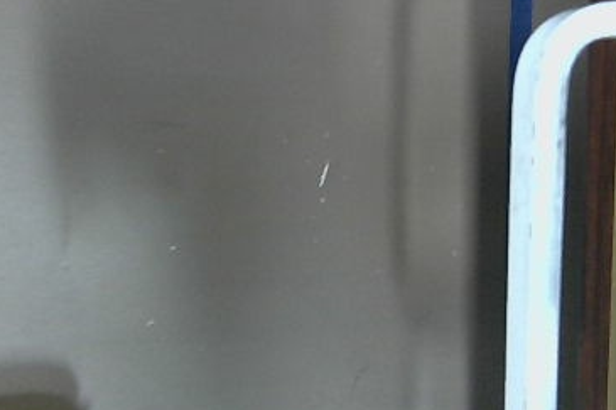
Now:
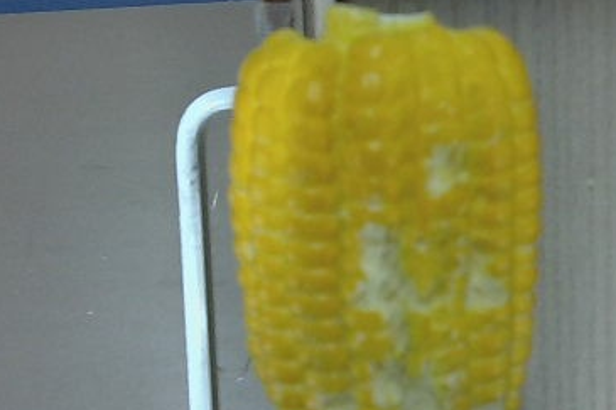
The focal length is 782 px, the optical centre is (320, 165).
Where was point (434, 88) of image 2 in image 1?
out of view
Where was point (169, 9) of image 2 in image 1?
out of view
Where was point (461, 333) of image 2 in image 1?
out of view
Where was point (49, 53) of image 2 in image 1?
out of view
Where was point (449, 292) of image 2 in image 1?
out of view
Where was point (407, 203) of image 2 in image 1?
out of view
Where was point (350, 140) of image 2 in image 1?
out of view
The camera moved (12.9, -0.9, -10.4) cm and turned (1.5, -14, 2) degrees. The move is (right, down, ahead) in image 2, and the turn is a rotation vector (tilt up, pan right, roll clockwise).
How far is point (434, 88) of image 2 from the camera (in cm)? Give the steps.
Match in image 1: out of view, so can't triangulate
Estimated depth: about 11.3 cm
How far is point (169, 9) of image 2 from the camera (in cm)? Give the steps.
Match in image 1: out of view, so can't triangulate
Estimated depth: about 39.7 cm
